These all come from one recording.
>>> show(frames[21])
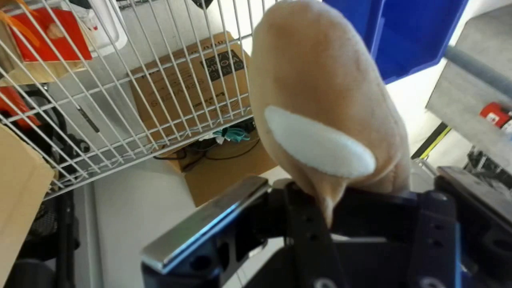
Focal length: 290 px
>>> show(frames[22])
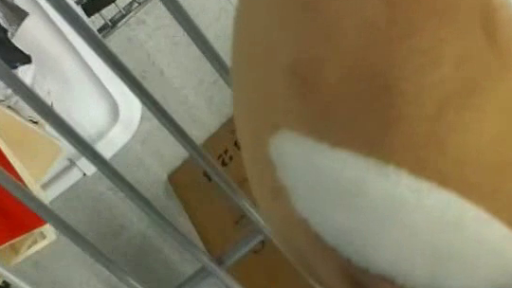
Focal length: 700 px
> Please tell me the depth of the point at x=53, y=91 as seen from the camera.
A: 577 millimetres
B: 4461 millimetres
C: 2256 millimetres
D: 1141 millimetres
A: 577 millimetres
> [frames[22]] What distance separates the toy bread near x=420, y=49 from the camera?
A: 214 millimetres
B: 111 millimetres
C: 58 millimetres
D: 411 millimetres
B: 111 millimetres
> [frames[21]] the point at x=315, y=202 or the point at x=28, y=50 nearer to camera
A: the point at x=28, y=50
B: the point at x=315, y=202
B: the point at x=315, y=202
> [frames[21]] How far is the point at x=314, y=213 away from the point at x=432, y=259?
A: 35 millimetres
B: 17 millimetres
A: 35 millimetres
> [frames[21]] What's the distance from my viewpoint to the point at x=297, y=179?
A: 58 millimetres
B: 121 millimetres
B: 121 millimetres
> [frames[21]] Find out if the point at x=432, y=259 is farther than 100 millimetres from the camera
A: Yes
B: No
B: No
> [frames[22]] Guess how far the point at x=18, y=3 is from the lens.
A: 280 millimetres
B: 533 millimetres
B: 533 millimetres
